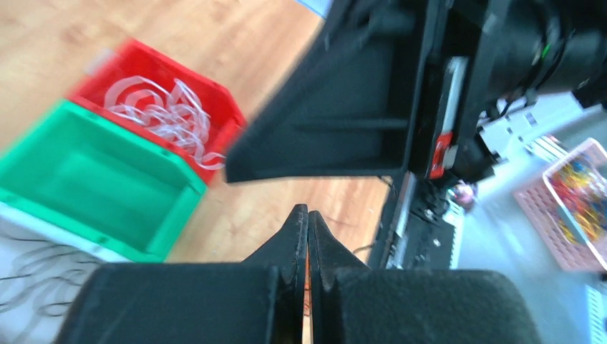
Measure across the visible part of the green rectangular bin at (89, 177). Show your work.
Actual size ~ 12.7 cm
Edges: (75, 234), (124, 129)
Size in the image = sqrt((124 - 75)**2 + (234 - 129)**2) = 116 px
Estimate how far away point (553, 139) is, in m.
0.82
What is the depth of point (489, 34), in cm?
11.6
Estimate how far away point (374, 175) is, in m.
0.15
